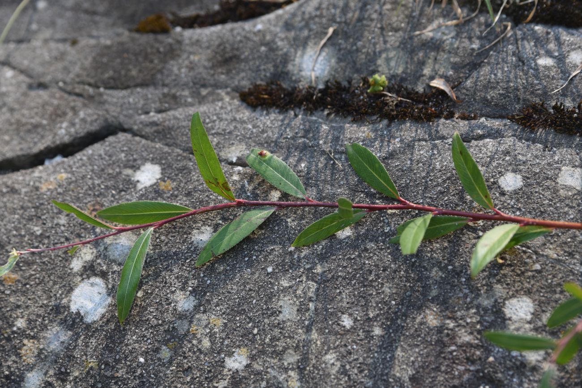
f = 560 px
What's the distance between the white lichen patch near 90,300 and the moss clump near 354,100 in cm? 15.5
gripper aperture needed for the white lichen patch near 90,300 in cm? 1.7
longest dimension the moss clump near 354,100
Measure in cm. 11.7
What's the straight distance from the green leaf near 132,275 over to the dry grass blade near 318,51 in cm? 15.1
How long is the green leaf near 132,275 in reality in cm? 4.2
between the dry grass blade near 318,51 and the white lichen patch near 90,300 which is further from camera dry grass blade
